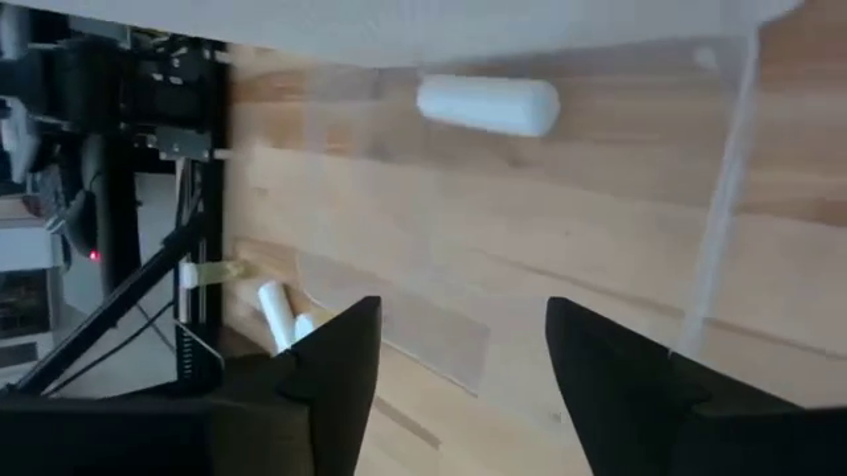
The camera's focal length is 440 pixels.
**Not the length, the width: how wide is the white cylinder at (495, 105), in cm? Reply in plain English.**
The white cylinder at (495, 105) measures 2.5 centimeters across.

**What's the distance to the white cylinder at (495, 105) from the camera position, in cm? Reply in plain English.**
The white cylinder at (495, 105) sits 20.7 centimeters from the camera.

